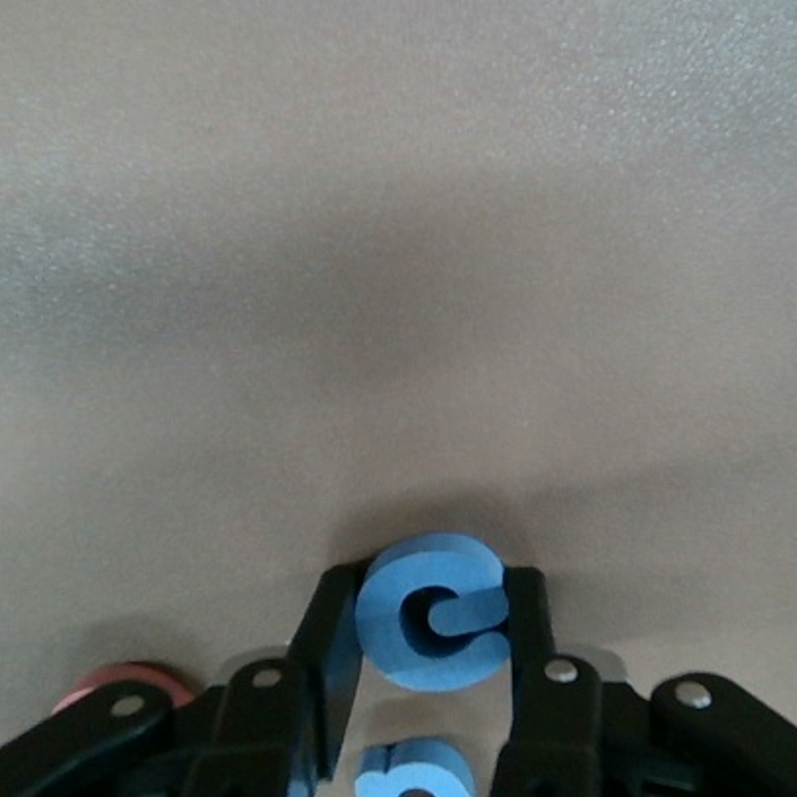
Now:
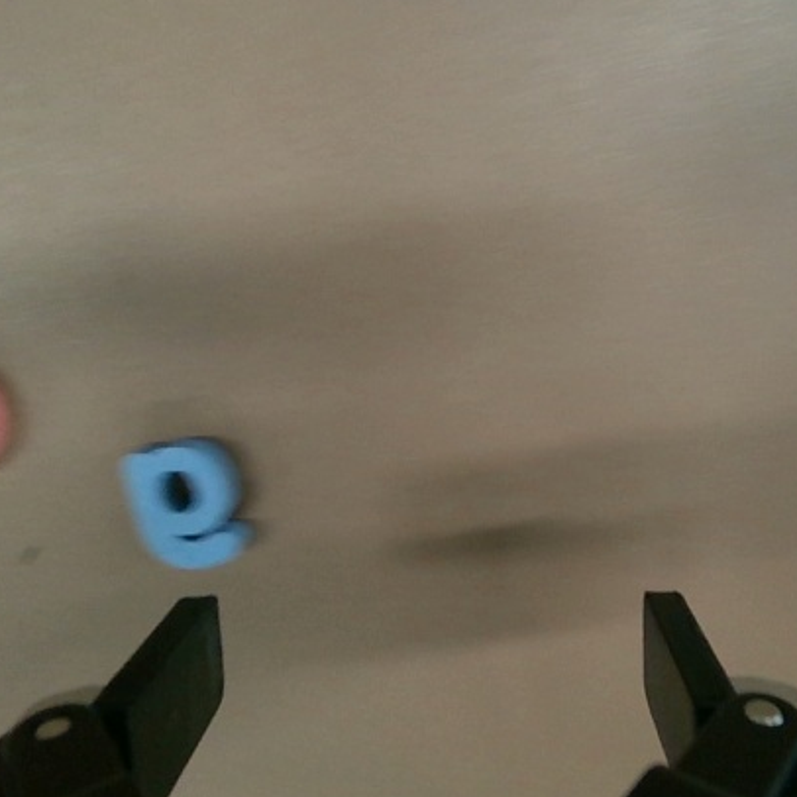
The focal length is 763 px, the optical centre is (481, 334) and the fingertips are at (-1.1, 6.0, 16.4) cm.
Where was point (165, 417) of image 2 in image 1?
[390, 717]
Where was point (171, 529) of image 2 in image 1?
out of view
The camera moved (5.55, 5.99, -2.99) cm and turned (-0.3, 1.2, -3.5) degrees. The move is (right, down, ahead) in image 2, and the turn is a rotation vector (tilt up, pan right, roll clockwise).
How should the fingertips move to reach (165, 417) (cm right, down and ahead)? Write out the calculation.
Same point in image 1: (390, 717)
Lens distortion: small
Corrected for the turn = (390, 717) rotated by (0.3, -1.2, 3.5) degrees = (351, 706)
Parallax in y = 706 - 417 = 289 px
Pixels from centre = 706 - 334 = 372 px
Depth = (focal length * move down - pixels from centre * move ahead) / parallax = (763 * 5.99 - 372 * (-2.99)) / 289 = (4570.37 - (-1112.28)) / 289 = 5682.65 / 289 = 19.7 cm
Right of the camera = (x - centre x) * depth / focal length = (165 - 481) * 19.7 / 763 = -8.2 cm
Down from the camera = (y - centre y) * depth / focal length = (417 - 334) * 19.7 / 763 = 2.1 cm
Offset = (right, down, depth) - fingertips = (-8.2, 2.1, 19.7) - (-1.1, 6.0, 16.4) = (-7.1, -3.9, 3.3) cm
If I closed now, would that point be between the fingertips? no
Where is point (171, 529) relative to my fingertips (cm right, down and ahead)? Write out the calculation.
Same point in image 1: out of view, so can't triangulate
Depth by eye ≈ 19.0 cm
Right of the camera = (x - centre x) * depth / focal length = (171 - 481) * 19.0 / 763 = -7.7 cm
Down from the camera = (y - centre y) * depth / focal length = (529 - 334) * 19.0 / 763 = 4.9 cm
Offset = (right, down, depth) - fingertips = (-7.7, 4.9, 19.0) - (-1.1, 6.0, 16.4) = (-6.6, -1.1, 2.6) cm
If I closed now, would that point be between the fingertips? no
